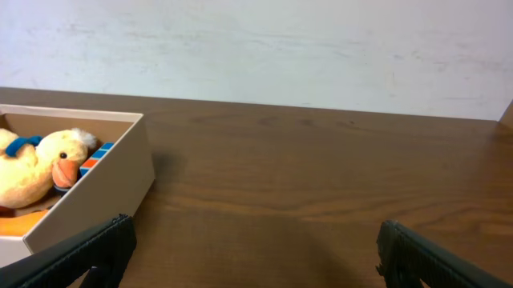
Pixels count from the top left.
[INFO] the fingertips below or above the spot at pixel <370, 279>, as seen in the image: Above.
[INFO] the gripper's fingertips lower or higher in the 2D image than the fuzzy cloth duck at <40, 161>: Lower.
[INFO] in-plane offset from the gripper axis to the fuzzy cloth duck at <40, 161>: Left 24.3 cm, down 6.9 cm.
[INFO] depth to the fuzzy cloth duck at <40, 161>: 29.2 cm.
